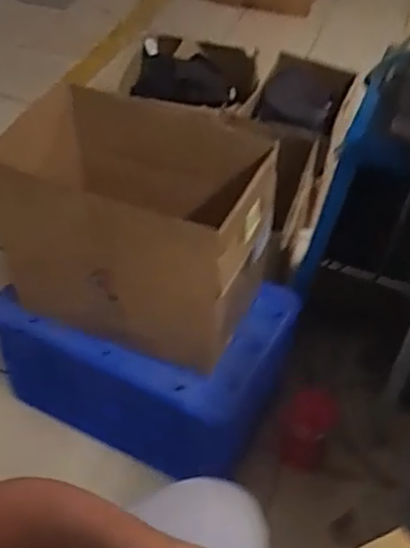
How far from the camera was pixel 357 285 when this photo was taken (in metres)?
1.887

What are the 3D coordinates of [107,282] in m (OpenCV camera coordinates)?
(-0.178, 0.017, 1.157)

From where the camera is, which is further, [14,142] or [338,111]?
[338,111]

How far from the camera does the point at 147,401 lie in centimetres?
123.6

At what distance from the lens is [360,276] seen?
187.8 cm

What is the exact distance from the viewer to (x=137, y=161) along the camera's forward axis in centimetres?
132.9

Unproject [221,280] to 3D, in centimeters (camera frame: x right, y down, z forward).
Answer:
(2.9, 1.2, 105.4)

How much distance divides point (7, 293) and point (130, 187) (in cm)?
34.0

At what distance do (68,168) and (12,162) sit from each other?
3.76 inches

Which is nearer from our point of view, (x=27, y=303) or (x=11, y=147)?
(x=11, y=147)

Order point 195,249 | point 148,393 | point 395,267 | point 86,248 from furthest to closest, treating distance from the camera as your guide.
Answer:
point 395,267 > point 148,393 > point 86,248 > point 195,249

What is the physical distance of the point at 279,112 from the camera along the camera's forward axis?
6.577ft

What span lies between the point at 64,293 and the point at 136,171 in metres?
0.306

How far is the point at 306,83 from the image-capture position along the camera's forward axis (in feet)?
6.749

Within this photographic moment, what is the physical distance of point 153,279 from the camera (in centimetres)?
110.3

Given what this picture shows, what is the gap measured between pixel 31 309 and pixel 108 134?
1.284 feet

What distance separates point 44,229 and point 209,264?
0.320 m

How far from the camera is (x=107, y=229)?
105.9 centimetres

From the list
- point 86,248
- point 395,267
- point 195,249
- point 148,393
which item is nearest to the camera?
point 195,249

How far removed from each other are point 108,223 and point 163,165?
0.322 metres

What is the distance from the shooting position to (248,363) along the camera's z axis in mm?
1285

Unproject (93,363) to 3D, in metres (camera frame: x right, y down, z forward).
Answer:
(-0.223, 0.182, 1.257)

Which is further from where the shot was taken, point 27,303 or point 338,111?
point 338,111
